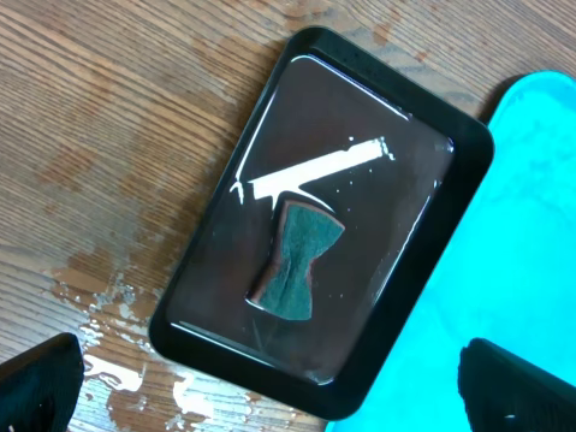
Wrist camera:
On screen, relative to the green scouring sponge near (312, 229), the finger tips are lower.
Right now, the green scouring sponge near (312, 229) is 21.6 cm from the gripper tips.
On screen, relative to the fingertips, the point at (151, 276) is higher.
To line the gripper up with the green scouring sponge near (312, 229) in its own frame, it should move 3.1 cm right and 7.1 cm down.
